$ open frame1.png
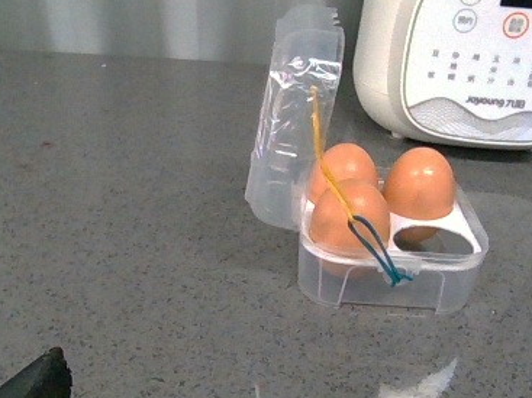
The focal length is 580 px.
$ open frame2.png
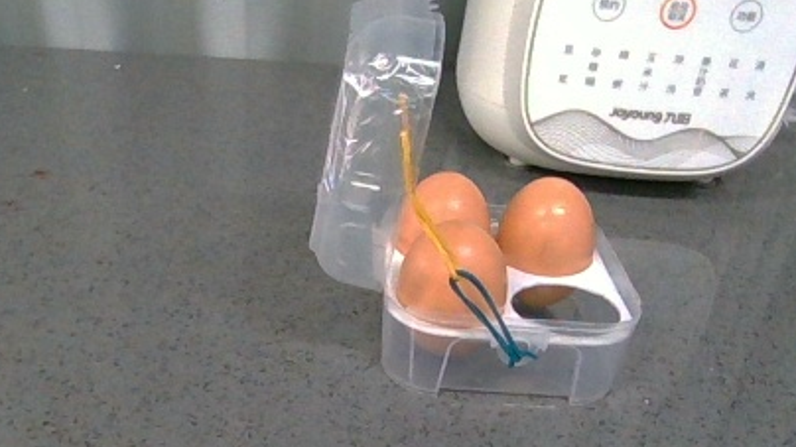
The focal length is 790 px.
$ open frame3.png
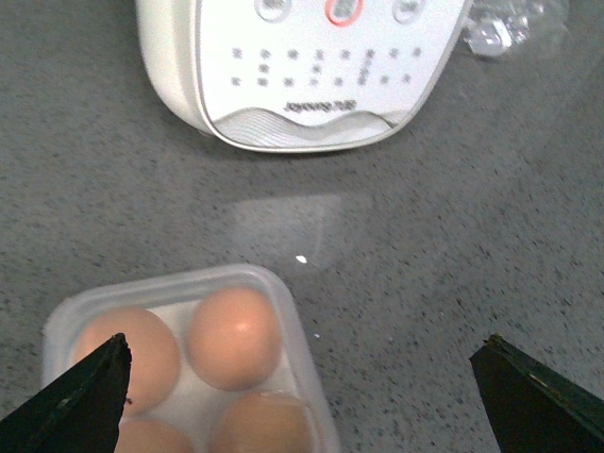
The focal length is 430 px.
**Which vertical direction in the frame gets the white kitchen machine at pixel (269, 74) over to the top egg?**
down

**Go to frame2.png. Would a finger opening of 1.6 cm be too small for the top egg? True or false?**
true

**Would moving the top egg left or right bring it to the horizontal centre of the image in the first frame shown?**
left

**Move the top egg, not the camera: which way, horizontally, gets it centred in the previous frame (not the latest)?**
left

